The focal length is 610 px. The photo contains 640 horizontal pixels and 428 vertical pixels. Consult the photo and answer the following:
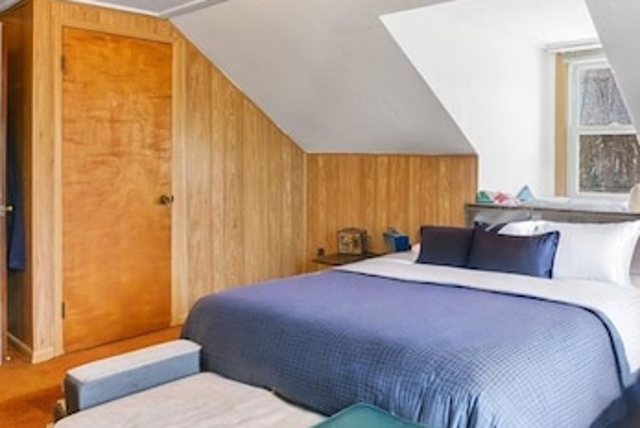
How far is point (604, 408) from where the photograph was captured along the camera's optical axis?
2187mm

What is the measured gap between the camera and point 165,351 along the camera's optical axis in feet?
8.47

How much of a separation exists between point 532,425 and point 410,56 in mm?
2174

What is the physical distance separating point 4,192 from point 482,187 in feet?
9.60

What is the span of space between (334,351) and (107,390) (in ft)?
2.78

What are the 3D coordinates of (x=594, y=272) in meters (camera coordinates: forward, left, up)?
(2.85, -1.32, -0.28)

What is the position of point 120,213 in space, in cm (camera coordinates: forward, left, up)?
(417, 131, 2)

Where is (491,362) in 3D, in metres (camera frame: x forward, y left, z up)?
(1.90, -0.54, -0.46)

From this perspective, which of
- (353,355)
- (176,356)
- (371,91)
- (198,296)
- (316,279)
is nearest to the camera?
(353,355)

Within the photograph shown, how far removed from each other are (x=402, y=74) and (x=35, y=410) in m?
2.60

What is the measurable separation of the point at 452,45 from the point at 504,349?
7.11 ft

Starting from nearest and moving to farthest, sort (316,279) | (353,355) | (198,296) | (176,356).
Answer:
(353,355) → (176,356) → (316,279) → (198,296)

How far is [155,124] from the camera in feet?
14.0

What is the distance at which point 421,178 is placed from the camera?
4.23m

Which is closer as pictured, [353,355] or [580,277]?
[353,355]

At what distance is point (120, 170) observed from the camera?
13.6ft

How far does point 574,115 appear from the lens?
13.2 feet

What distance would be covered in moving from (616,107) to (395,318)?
8.09 ft

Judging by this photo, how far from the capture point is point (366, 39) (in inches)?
134

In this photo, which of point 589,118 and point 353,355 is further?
point 589,118

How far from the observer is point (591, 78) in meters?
3.96

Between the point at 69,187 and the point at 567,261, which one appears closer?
the point at 567,261

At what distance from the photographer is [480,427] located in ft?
5.75
